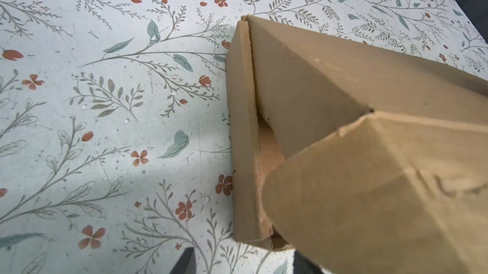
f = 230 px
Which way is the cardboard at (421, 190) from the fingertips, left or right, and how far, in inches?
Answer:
Right by 1.3 inches.
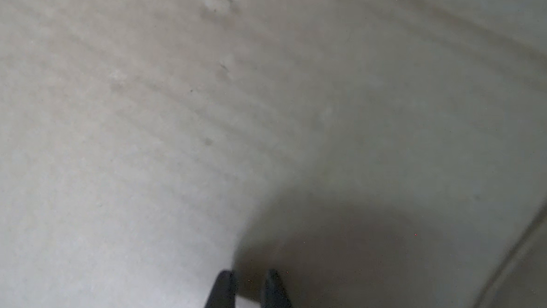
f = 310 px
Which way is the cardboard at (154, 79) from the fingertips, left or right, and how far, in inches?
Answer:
Left by 1.2 inches.
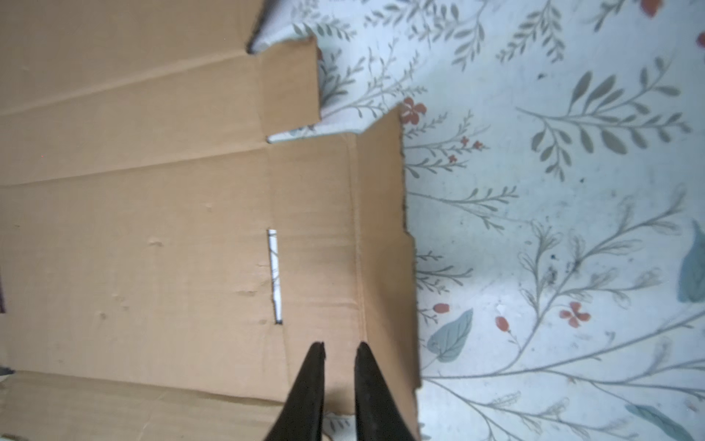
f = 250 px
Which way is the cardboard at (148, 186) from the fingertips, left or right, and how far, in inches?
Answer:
Left by 5.3 inches.
